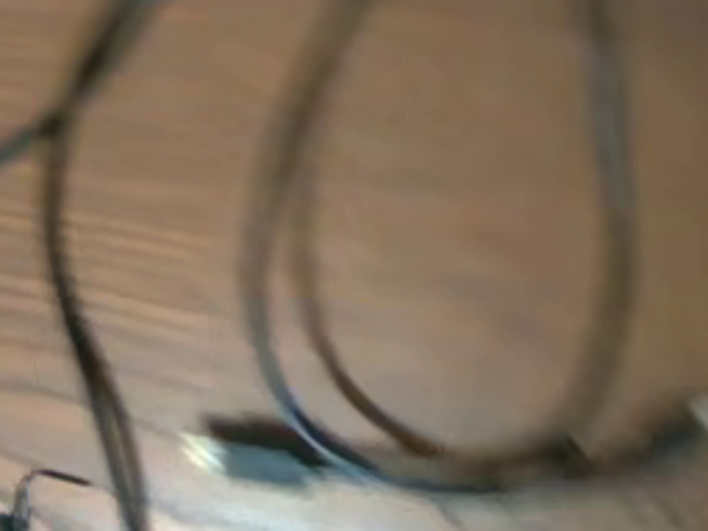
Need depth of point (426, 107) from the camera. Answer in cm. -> 28.1 cm
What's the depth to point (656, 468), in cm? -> 26.7 cm
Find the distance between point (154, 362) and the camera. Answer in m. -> 0.299 m
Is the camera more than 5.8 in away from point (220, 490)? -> yep
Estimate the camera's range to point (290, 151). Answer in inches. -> 11.4 in
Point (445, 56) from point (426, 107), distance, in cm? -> 1.7 cm
